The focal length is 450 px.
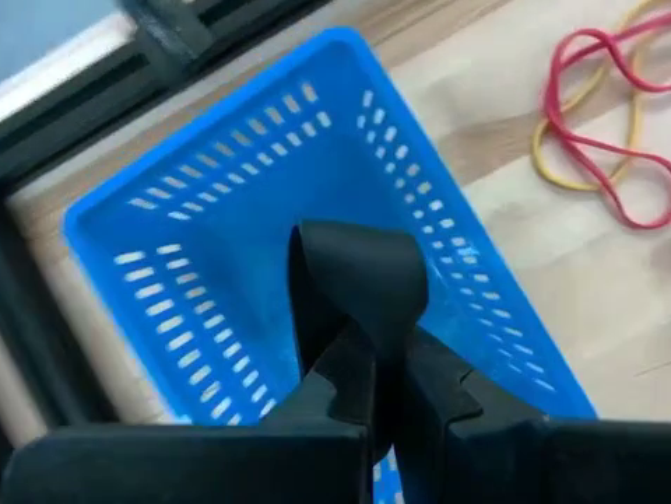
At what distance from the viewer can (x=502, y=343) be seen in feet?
0.555

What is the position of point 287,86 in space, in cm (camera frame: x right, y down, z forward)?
(-1.5, -5.3, 14.4)

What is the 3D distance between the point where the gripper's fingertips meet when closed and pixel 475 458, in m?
0.059

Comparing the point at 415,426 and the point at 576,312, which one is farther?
the point at 576,312

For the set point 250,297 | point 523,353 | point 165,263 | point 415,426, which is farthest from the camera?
point 250,297

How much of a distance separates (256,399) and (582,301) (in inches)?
5.49

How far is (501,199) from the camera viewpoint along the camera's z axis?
186 millimetres

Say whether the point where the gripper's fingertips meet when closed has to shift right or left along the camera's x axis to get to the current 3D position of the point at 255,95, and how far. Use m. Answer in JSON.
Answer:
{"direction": "left", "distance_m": 0.036}

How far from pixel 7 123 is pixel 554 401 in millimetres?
230

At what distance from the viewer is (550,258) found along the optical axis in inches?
7.30

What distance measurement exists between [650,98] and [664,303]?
0.083 metres

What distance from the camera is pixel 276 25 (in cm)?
19.1

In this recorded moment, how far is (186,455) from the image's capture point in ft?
0.115

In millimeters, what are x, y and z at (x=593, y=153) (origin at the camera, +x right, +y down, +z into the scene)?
(104, -40, 181)

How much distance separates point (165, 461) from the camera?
35mm

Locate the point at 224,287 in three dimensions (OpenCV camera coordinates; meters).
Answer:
(-0.048, 0.015, 0.196)

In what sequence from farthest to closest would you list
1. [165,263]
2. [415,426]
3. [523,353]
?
[165,263], [523,353], [415,426]

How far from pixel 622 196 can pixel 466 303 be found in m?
0.077

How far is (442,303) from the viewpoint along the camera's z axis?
0.629ft

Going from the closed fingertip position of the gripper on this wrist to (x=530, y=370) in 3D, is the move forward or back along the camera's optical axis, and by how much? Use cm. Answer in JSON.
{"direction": "forward", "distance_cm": 4.7}

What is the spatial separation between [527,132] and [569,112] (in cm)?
1.8

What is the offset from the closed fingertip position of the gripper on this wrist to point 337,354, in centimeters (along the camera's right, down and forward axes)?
(-1.1, -0.2, -2.9)

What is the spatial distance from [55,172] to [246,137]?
106 mm

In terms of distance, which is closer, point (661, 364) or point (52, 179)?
point (661, 364)

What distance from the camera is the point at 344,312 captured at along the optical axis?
99 millimetres

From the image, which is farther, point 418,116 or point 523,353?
point 418,116

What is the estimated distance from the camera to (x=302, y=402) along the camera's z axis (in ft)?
0.208
